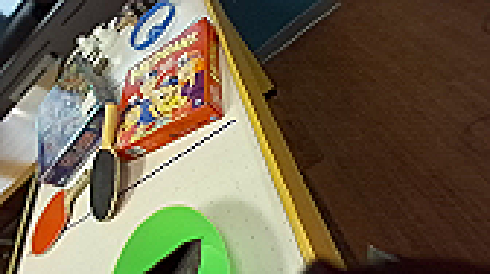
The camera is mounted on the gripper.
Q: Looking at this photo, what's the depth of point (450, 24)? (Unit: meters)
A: Relative to the camera, point (450, 24) sits at a depth of 1.030 meters.
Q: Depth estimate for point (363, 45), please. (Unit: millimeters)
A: Point (363, 45) lies at roughly 1220 millimeters from the camera.
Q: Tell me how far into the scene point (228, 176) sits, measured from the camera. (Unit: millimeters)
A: Point (228, 176) sits 414 millimeters from the camera.
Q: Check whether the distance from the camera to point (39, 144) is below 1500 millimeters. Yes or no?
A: Yes
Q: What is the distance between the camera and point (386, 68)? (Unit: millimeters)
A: From the lens, point (386, 68) is about 1110 millimeters away.
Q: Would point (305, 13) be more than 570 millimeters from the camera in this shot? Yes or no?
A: Yes
